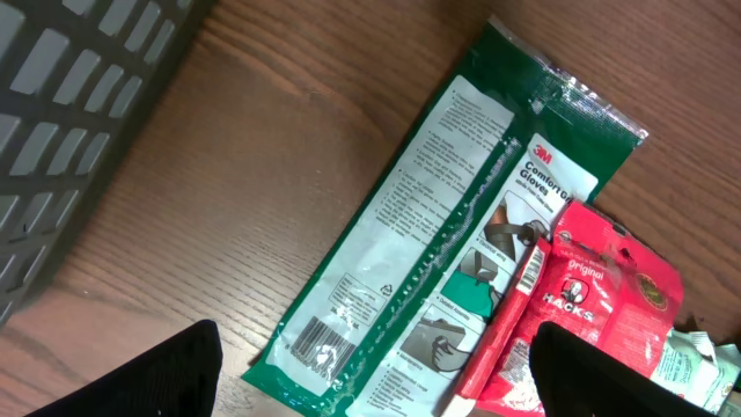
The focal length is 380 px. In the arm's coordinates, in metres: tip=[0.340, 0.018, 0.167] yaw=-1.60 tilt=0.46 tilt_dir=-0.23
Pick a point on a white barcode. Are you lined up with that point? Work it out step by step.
White barcode: at (322, 349)
Going straight down, the gripper lands at: (348, 255)
Gap right in the image ≈ -0.017 m
Gap up in the image ≈ -0.065 m
Image right, in the arm's axes = (cos(yaw), sin(yaw)) = (cos(-1.60), sin(-1.60)) = (-0.029, -1.000)
Image up, in the arm's axes = (-sin(yaw), cos(yaw)) = (1.000, -0.029)
Move = gap right × image right + gap up × image up = -0.017 × (-0.029, -1.000) + (-0.065) × (1.000, -0.029) = (-0.065, 0.019) m
Target = tip + move = (0.340, 0.018) + (-0.065, 0.019) = (0.275, 0.037) m
Distance to move = √((-0.065)² + 0.019²) = 0.068 m
Lined up (within 0.02 m)? 0.068 ≥ 0.02, so no
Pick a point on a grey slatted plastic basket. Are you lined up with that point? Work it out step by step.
Grey slatted plastic basket: at (90, 51)
Going straight down, the gripper lands at: (348, 255)
Gap right in the image ≈ -0.115 m
Gap up in the image ≈ 0.100 m
Image right, in the arm's axes = (cos(yaw), sin(yaw)) = (cos(-1.60), sin(-1.60)) = (-0.029, -1.000)
Image up, in the arm's axes = (-sin(yaw), cos(yaw)) = (1.000, -0.029)
Move = gap right × image right + gap up × image up = -0.115 × (-0.029, -1.000) + 0.100 × (1.000, -0.029) = (0.103, 0.112) m
Target = tip + move = (0.340, 0.018) + (0.103, 0.112) = (0.443, 0.130) m
Distance to move = √(0.103² + 0.112²) = 0.152 m
Lined up (within 0.02 m)? 0.152 ≥ 0.02, so no
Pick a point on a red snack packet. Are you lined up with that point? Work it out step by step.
Red snack packet: at (608, 291)
Going straight down, the gripper lands at: (348, 255)
Gap right in the image ≈ 0.171 m
Gap up in the image ≈ -0.020 m
Image right, in the arm's axes = (cos(yaw), sin(yaw)) = (cos(-1.60), sin(-1.60)) = (-0.029, -1.000)
Image up, in the arm's axes = (-sin(yaw), cos(yaw)) = (1.000, -0.029)
Move = gap right × image right + gap up × image up = 0.171 × (-0.029, -1.000) + (-0.020) × (1.000, -0.029) = (-0.025, -0.170) m
Target = tip + move = (0.340, 0.018) + (-0.025, -0.170) = (0.315, -0.152) m
Distance to move = √((-0.025)² + (-0.170)²) = 0.172 m
Lined up (within 0.02 m)? 0.172 ≥ 0.02, so no
